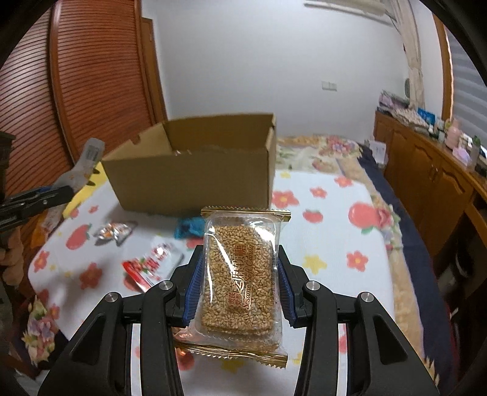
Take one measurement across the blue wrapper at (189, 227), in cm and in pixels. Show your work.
Physical size ≈ 3.2 cm
Opposite edges: (189, 217), (190, 238)
Size in pixels = √((190 - 189)² + (238 - 217)²) = 21 px
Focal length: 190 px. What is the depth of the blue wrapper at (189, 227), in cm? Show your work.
Depth = focal length · physical size / size in pixels = 190 · 3.2 / 21 = 29.0 cm
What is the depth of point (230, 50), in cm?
151.2
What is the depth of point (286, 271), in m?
0.086
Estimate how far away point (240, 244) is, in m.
0.111
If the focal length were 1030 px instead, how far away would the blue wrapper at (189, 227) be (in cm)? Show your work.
Depth = focal length · physical size / size in pixels = 1030 · 3.2 / 21 = 157.0 cm
